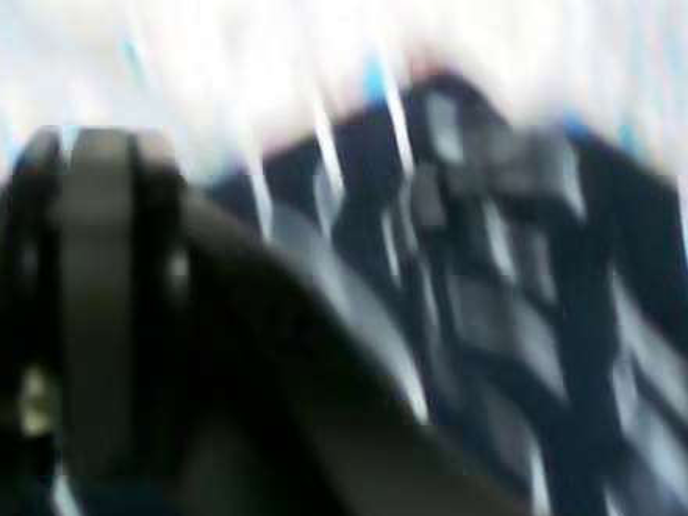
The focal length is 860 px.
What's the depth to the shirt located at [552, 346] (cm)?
approx. 32 centimeters
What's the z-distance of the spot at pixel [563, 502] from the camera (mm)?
approx. 313 millimeters
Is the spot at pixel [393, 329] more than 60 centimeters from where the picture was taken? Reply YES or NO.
NO
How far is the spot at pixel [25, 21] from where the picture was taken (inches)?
approx. 9 inches
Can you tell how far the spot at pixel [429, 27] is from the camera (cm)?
approx. 30 centimeters
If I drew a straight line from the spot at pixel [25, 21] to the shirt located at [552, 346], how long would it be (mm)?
approx. 204 millimeters
